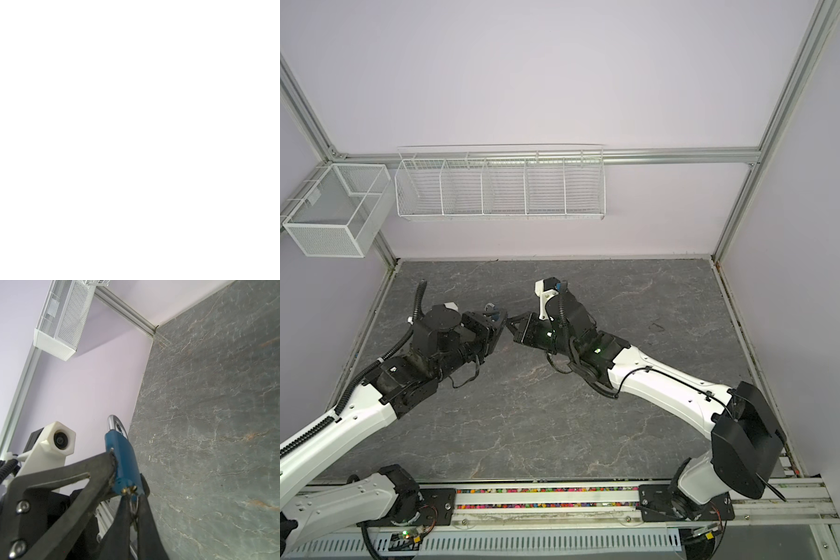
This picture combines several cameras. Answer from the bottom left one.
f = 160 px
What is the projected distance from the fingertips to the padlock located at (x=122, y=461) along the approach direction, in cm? 1.6 centimetres
